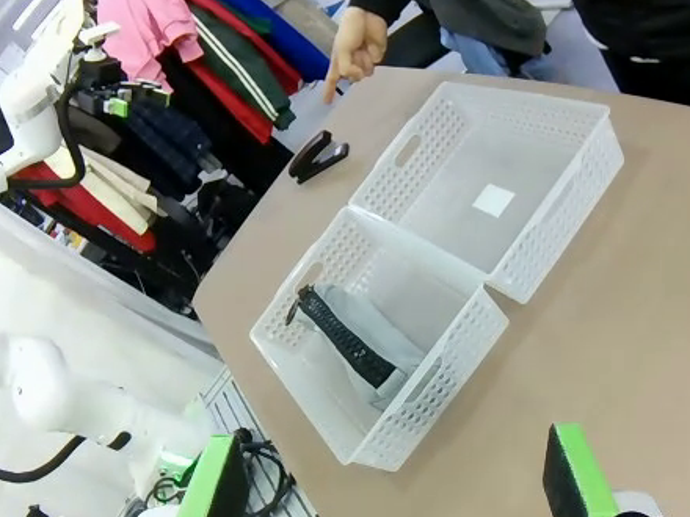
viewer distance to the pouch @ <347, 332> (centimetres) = 55.8
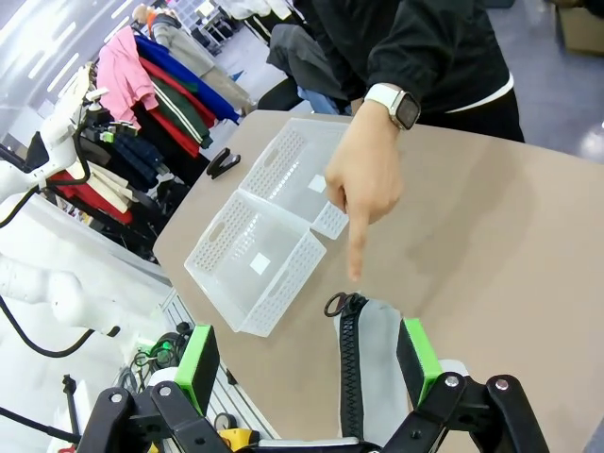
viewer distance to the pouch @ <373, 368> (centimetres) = 44.6
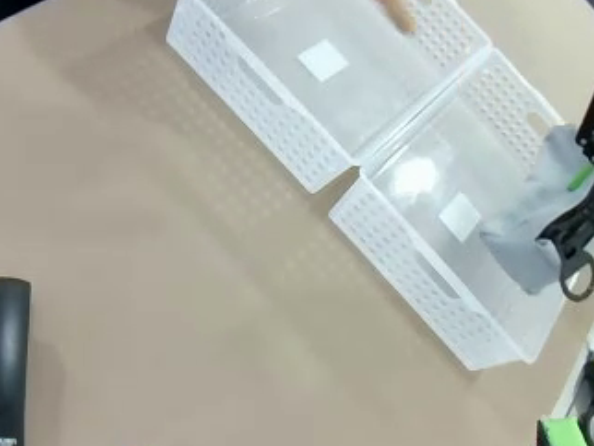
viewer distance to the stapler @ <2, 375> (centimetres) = 35.2
